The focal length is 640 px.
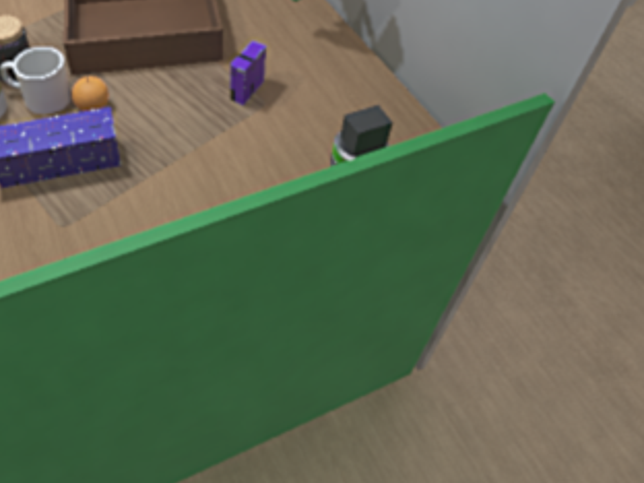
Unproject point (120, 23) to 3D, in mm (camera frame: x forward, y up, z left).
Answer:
(1211, 441, 408)

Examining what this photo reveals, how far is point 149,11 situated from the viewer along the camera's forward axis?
1.243 meters

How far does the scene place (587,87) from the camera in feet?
7.768

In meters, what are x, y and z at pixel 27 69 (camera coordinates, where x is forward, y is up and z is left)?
(1.046, 0.302, 0.522)

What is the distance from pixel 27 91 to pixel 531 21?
2.645ft

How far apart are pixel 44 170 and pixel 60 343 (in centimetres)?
31.8

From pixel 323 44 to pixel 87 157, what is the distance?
20.98 inches

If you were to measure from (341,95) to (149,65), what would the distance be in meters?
0.366

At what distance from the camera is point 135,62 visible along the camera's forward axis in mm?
1132

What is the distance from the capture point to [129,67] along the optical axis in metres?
1.136

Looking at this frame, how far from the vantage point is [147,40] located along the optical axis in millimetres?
1096

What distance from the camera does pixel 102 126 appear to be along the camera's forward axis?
960mm

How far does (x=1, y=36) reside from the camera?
1.003 metres

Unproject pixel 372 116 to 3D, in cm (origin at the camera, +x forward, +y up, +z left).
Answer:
(97.2, 19.1, -7.5)

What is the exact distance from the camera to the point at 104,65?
3.664 feet

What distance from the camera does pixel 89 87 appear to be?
1026 millimetres
